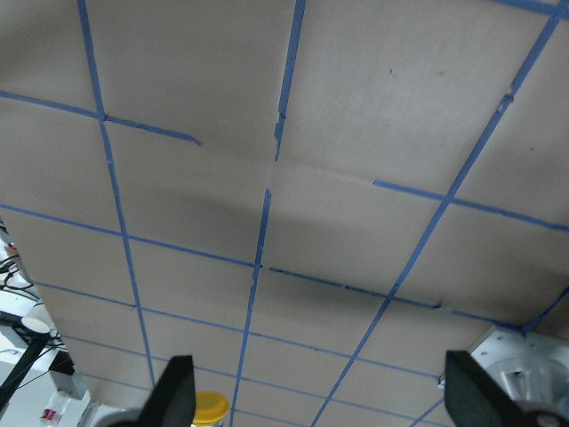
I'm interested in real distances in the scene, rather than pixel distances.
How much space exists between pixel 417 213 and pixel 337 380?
0.569m

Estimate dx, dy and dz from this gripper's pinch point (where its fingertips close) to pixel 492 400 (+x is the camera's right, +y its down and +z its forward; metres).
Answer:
(0.044, -0.007, -0.048)

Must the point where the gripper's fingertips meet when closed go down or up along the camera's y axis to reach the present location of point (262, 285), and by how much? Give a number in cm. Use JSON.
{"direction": "down", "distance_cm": 7.5}

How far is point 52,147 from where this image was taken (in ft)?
2.016

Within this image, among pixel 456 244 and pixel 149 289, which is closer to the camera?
pixel 456 244

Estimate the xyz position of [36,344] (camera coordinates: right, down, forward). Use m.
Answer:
(-0.737, 0.388, 1.217)

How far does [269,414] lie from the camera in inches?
47.73

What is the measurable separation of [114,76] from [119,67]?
0.017m

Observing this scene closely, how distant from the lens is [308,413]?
1.159 m

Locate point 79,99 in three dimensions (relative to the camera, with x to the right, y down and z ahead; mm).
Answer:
(-273, -151, 546)

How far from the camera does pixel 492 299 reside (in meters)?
0.686

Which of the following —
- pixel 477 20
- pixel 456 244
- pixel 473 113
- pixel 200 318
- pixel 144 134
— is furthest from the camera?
pixel 200 318

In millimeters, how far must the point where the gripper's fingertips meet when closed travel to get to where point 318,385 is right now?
942

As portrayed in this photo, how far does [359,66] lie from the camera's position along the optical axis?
453mm

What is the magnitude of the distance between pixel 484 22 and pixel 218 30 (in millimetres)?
273

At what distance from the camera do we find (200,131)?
0.549m

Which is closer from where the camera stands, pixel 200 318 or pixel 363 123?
pixel 363 123

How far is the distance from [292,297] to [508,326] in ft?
1.272

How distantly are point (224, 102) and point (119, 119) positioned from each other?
156mm

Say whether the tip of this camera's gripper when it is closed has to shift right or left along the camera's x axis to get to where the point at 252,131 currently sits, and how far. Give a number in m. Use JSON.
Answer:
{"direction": "left", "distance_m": 0.055}

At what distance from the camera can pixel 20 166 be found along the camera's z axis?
65.5 centimetres

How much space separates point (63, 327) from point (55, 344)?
25.1 cm

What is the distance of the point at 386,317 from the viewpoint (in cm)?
77.2

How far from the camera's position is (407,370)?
0.898 meters

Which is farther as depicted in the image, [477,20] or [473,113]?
[473,113]

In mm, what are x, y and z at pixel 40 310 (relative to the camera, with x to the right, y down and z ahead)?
(-628, 249, 1054)

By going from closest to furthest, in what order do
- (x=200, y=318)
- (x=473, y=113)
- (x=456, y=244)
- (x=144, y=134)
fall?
(x=473, y=113), (x=144, y=134), (x=456, y=244), (x=200, y=318)
